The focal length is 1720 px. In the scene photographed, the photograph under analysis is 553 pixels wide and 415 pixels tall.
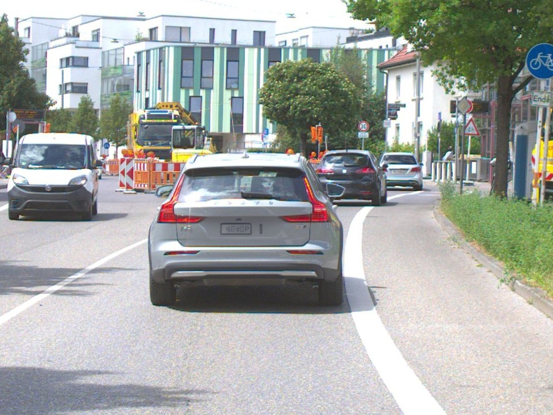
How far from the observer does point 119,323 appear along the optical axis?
15256 millimetres

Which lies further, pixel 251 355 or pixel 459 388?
pixel 251 355

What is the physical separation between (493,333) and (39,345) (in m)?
3.84

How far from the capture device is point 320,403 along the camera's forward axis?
414 inches

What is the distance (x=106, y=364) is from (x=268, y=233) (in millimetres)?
3537

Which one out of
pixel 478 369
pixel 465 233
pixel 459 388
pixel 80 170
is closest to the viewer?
pixel 459 388

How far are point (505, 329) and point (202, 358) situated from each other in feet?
11.0

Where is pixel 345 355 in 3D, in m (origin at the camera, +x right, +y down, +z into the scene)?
(0.52, 1.11, 13.02)

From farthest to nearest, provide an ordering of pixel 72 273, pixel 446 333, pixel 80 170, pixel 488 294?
pixel 80 170, pixel 72 273, pixel 488 294, pixel 446 333

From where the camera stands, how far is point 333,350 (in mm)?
13290

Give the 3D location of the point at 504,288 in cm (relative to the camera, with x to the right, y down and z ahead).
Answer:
(248, 87, 1890)

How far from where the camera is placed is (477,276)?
2047 centimetres

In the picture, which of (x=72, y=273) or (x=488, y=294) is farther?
(x=72, y=273)

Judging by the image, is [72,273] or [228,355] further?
[72,273]

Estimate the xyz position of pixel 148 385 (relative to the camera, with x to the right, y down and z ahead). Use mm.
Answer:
(-824, 1144, 11126)

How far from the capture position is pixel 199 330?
584 inches

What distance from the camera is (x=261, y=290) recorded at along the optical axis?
52.1 ft

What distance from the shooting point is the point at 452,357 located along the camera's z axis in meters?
12.8

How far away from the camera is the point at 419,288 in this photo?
1904 cm

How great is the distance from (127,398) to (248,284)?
4965 mm

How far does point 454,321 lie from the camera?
15470 mm

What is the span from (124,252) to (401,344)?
11906 mm

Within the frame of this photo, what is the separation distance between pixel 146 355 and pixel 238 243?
9.44 ft
